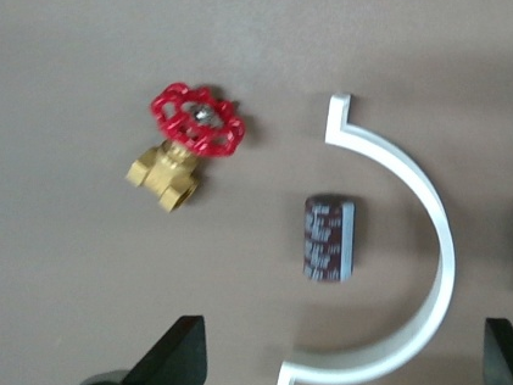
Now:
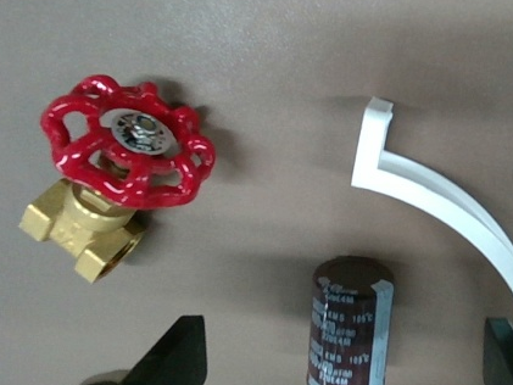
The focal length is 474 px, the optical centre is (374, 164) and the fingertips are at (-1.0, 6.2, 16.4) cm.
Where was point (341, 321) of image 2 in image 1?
[321, 225]
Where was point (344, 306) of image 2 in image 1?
[323, 215]
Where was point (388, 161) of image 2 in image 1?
[348, 129]
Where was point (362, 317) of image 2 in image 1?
[334, 222]
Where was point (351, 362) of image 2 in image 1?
[329, 251]
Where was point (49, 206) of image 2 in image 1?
[145, 163]
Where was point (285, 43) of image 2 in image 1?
[285, 61]
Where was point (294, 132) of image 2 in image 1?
[291, 115]
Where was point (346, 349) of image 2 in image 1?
[325, 243]
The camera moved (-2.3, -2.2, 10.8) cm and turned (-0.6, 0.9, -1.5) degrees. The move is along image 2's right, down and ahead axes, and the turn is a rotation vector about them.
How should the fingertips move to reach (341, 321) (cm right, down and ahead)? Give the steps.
Same point in image 1: (321, 225)
Lens distortion: small
Corrected for the turn = (321, 225) rotated by (0.6, -0.9, 1.5) degrees = (312, 219)
Parallax in y = 219 − 321 = -102 px
Pixels from centre = 219 − 164 = 55 px
Depth = (focal length × move down − pixels from centre × move ahead) ÷ parallax = (474 × (-2.2) − 55 × 10.8) ÷ (-102) = (-1042.8 − 594) ÷ (-102) = -1636.8 ÷ (-102) = 16.0 cm
Right of the camera = (x − centre x) × depth ÷ focal length = (341 − 374) × 16.0 ÷ 474 = -1.1 cm
Down from the camera = (y − centre y) × depth ÷ focal length = (321 − 164) × 16.0 ÷ 474 = 5.3 cm
From the fingertips = (right, down, depth) − fingertips = (-1.1, 5.3, 16.0) − (-1.0, 6.2, 16.4) = (-0.1, -0.9, -0.4) cm
Is that point where the fingertips would close? yes
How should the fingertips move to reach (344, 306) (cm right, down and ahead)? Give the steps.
Same point in image 1: (323, 215)
Lens distortion: small
Corrected for the turn = (323, 215) rotated by (0.6, -0.9, 1.5) degrees = (314, 209)
Parallax in y = 209 − 306 = -97 px
Pixels from centre = 209 − 164 = 45 px
Depth = (focal length × move down − pixels from centre × move ahead) ÷ parallax = (474 × (-2.2) − 45 × 10.8) ÷ (-97) = (-1042.8 − 486) ÷ (-97) = -1528.8 ÷ (-97) = 15.8 cm
Right of the camera = (x − centre x) × depth ÷ focal length = (344 − 374) × 15.8 ÷ 474 = -1.0 cm
Down from the camera = (y − centre y) × depth ÷ focal length = (306 − 164) × 15.8 ÷ 474 = 4.7 cm
From the fingertips = (right, down, depth) − fingertips = (-1.0, 4.7, 15.8) − (-1.0, 6.2, 16.4) = (0.0, -1.5, -0.6) cm
Is that point where the fingertips would close? maybe
